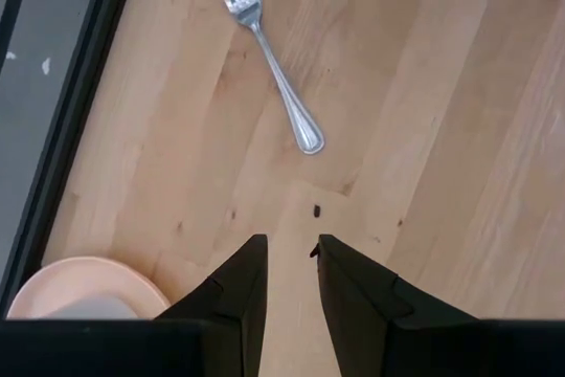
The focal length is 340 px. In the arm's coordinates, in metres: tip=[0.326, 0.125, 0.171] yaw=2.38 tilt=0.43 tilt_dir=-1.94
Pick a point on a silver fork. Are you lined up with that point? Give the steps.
Silver fork: pixel (300, 114)
Spot straight below the gripper: (315, 224)
Offset right in the picture ≈ -0.011 m
Offset up in the picture ≈ 0.092 m
Picture right, in the arm's axes = (cos(yaw), sin(yaw)) = (cos(2.38), sin(2.38)) = (-0.724, 0.690)
Picture up, in the arm's axes = (-sin(yaw), cos(yaw)) = (-0.690, -0.724)
Move = offset right × picture right + offset up × picture up = -0.011 × (-0.724, 0.690) + 0.092 × (-0.690, -0.724) = (-0.056, -0.074) m
Goal = tip + move = (0.326, 0.125) + (-0.056, -0.074) = (0.270, 0.051) m
Length of the move = √((-0.056)² + (-0.074)²) = 0.093 m
Lined up (within 0.02 m)? 0.093 ≥ 0.02, so no
